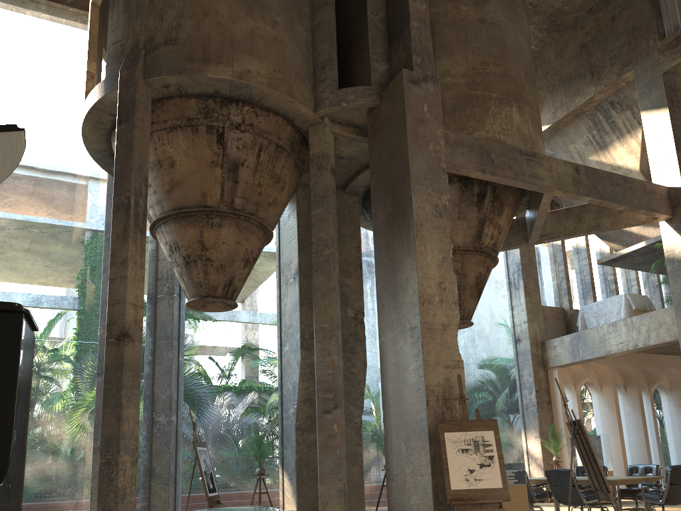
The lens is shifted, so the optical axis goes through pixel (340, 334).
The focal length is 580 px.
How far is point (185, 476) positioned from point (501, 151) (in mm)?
35389

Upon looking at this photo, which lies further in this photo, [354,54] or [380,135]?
[354,54]

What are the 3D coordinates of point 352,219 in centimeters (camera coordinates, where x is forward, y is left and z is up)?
(1155, -23, 227)

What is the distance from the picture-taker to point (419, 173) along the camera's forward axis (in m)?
7.92

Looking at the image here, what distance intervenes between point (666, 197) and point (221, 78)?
904cm

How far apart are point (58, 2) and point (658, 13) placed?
12.9 meters

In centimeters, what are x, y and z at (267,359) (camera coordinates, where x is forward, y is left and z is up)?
(4572, 575, -196)

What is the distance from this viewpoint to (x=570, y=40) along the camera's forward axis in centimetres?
1452

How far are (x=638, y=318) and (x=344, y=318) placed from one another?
263 inches

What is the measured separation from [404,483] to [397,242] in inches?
127

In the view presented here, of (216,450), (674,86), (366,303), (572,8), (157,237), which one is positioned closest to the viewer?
(157,237)

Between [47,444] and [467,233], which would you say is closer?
[467,233]

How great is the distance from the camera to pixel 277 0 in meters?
8.77

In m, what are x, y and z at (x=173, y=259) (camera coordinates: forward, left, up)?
(9.17, 2.62, 1.18)

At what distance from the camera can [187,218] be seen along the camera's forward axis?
28.9ft

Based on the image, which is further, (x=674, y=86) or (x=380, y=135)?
(x=674, y=86)

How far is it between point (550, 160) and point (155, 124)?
6.76m

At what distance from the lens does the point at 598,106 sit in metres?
14.2

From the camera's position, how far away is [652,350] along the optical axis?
16.2 meters

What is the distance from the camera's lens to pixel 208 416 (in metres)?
40.9

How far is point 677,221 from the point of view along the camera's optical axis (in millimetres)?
11677

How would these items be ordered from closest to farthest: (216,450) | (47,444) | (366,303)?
(47,444) → (216,450) → (366,303)

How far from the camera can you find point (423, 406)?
7221 millimetres
